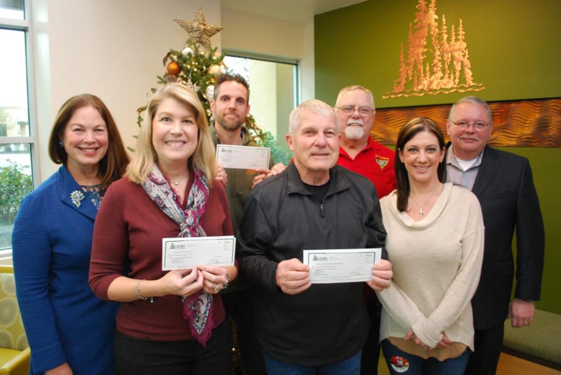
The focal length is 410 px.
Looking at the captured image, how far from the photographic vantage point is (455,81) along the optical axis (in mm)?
4238

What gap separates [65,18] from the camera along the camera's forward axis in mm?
3527

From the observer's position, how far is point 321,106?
1597 millimetres

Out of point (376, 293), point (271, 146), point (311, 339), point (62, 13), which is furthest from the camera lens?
point (271, 146)

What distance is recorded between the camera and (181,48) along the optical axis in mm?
4270

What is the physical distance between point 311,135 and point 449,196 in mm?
662

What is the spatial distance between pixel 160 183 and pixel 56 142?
53 cm

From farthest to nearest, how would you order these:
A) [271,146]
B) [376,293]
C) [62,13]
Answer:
[271,146] → [62,13] → [376,293]

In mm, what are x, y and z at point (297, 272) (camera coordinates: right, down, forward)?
(58, 285, 1392)

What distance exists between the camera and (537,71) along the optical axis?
3.69 m

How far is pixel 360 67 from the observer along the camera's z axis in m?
5.07

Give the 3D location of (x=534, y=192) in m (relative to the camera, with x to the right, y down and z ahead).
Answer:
(1.25, 0.03, 2.03)

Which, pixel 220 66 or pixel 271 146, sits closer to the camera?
pixel 220 66

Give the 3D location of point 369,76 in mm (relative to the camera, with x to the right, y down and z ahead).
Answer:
(1079, -1346, 4984)

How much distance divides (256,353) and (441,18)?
12.5 ft

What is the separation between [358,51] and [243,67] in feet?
5.01

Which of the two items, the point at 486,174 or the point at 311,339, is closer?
the point at 311,339

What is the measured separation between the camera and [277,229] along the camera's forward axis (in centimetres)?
154

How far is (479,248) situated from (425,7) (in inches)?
140

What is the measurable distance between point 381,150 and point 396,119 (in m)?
2.56

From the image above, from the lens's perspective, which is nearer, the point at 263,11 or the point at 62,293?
the point at 62,293

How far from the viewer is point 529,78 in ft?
12.3

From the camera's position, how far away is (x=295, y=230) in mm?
1523
